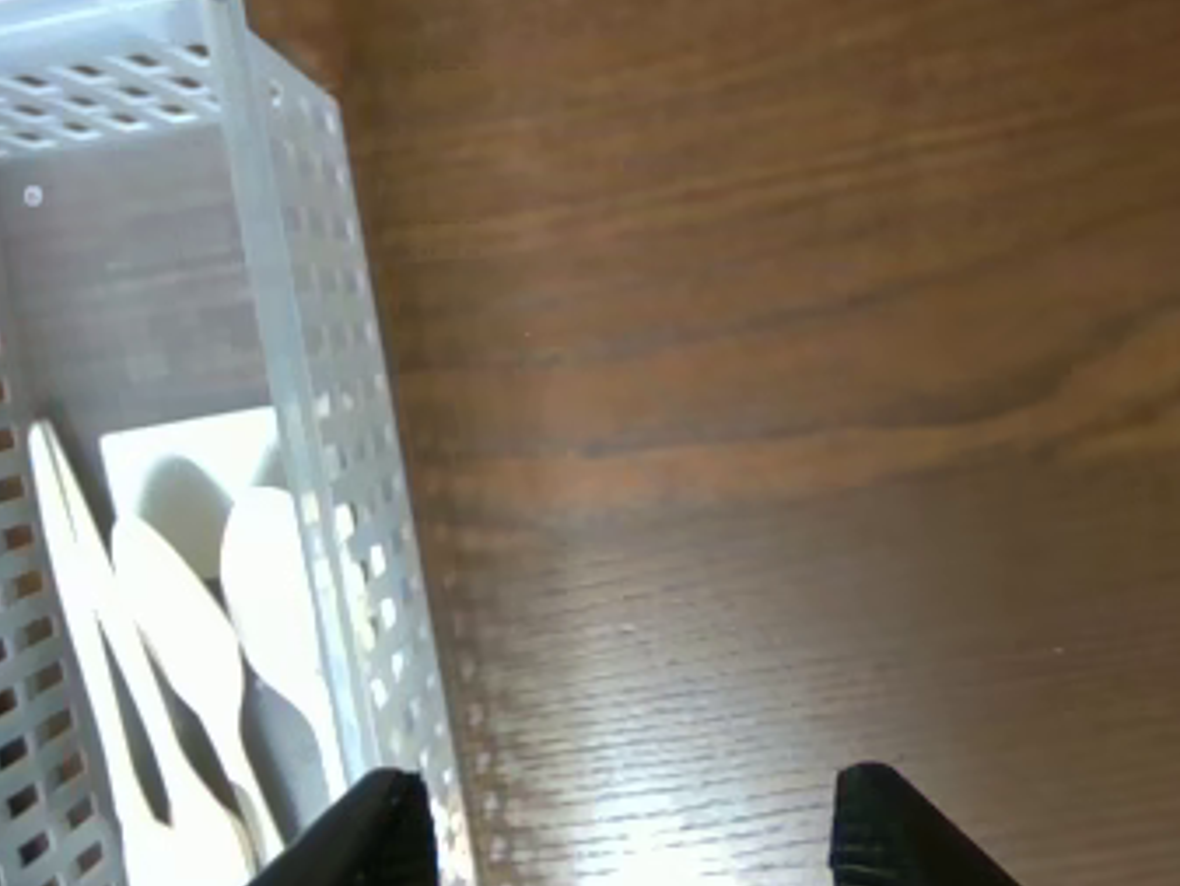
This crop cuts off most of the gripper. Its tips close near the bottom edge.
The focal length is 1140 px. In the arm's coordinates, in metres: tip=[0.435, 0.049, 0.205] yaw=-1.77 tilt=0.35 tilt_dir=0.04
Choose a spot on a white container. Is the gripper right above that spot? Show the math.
White container: at (19, 204)
Where the gripper would land: (685, 494)
Offset right in the image: about -0.184 m
Offset up in the image: about 0.077 m
Image right, in the arm's axes = (cos(yaw), sin(yaw)) = (cos(-1.77), sin(-1.77)) = (-0.198, -0.980)
Image up, in the arm's axes = (-sin(yaw), cos(yaw)) = (0.980, -0.198)
Move = offset right * image right + offset up * image up = -0.184 * (-0.198, -0.980) + 0.077 * (0.980, -0.198) = (0.112, 0.165) m
Goal = tip + move = (0.435, 0.049) + (0.112, 0.165) = (0.547, 0.214) m
Length of the move = sqrt(0.112^2 + 0.165^2) = 0.199 m
Lined up (within 0.02 m)? 0.199 >= 0.02, so no
